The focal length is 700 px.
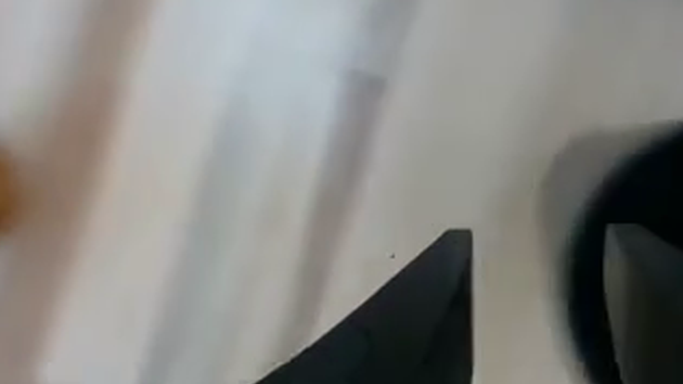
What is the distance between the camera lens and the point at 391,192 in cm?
32.7

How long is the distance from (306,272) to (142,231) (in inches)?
3.09

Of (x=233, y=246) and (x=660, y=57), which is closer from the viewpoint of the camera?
(x=660, y=57)

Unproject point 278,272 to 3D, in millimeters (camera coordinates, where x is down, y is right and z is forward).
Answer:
(36, -27, 340)

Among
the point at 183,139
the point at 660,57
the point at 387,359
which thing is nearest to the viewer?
the point at 387,359

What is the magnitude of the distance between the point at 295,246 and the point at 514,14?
0.15 meters

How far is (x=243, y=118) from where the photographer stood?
335mm

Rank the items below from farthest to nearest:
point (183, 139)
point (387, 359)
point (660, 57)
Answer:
point (183, 139)
point (660, 57)
point (387, 359)

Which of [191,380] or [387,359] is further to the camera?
[191,380]

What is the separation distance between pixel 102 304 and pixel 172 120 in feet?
0.30

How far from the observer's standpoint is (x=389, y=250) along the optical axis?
330 millimetres

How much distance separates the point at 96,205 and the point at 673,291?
31.2cm

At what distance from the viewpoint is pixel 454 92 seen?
0.32m

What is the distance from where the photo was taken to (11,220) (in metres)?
0.36

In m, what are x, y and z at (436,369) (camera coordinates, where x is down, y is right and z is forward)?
(0.018, 0.010, 0.071)

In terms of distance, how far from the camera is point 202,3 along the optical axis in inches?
13.07

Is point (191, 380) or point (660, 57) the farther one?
point (191, 380)

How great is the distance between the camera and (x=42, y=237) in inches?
14.02

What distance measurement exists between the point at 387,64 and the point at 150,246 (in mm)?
138

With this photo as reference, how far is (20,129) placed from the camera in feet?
1.15

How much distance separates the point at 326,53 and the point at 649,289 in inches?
10.21

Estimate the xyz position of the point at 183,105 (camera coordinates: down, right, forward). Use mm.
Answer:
(-41, -71, 339)

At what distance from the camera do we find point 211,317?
1.141 feet
